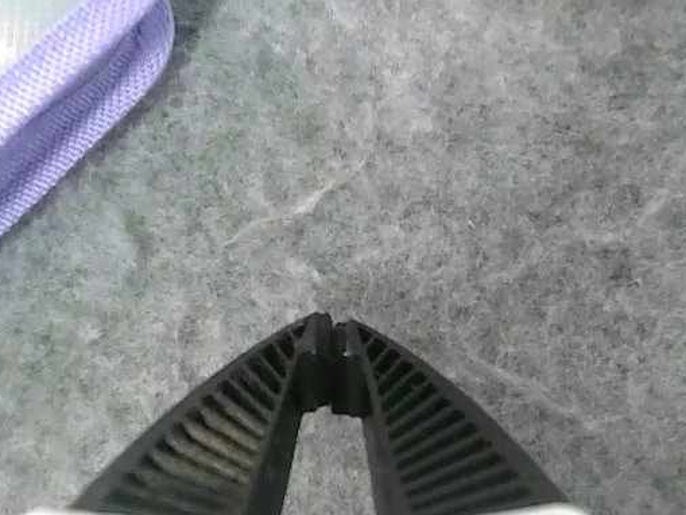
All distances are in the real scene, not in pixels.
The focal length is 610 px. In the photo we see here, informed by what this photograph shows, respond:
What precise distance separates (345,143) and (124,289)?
60 millimetres

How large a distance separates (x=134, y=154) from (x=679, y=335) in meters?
0.131

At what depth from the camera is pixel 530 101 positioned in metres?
0.141

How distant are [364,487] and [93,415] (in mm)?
61

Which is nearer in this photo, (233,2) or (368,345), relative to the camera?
(368,345)

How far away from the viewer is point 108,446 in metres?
0.137

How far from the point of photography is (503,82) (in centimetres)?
14.1

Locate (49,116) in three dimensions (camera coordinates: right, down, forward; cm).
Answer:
(-6.0, -2.9, 12.9)

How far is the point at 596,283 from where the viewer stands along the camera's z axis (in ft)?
0.445

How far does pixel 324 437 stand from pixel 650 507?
0.072 metres

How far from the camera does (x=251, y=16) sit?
146mm

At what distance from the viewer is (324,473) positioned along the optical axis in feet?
0.440

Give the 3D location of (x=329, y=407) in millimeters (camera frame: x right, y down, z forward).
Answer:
(-3, 32, 132)

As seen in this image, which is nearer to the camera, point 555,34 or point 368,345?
point 368,345

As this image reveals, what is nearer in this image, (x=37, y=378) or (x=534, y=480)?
(x=534, y=480)

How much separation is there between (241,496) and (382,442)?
2.2 cm

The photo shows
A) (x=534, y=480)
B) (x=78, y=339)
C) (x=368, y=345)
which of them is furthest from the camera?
(x=78, y=339)

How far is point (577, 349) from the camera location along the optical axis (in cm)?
13.4

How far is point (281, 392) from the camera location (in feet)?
0.353

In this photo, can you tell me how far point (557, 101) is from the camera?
0.140 metres

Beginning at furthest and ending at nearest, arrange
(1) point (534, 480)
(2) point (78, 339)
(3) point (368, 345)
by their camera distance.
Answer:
(2) point (78, 339) → (3) point (368, 345) → (1) point (534, 480)

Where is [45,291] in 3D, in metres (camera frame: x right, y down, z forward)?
(-0.066, 0.008, 0.141)
